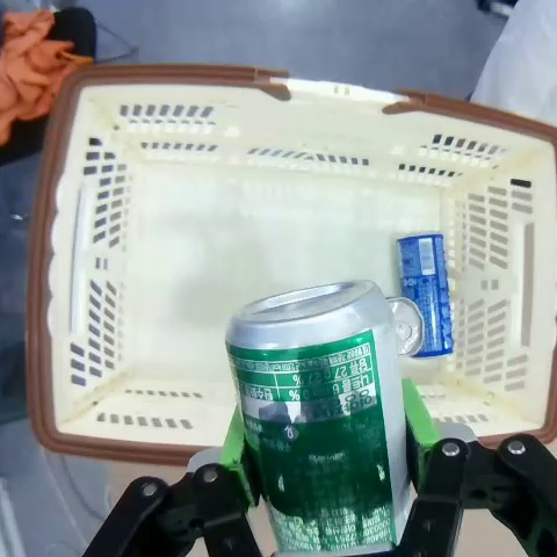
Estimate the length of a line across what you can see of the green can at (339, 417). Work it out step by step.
Real size ≈ 4.9 cm
Edges: (241, 427), (404, 412)
Size in pixels = sqrt((404 - 241)^2 + (427 - 412)^2) = 164 px
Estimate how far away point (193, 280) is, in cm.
41.9
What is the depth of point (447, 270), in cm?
45.4
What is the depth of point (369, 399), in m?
0.110
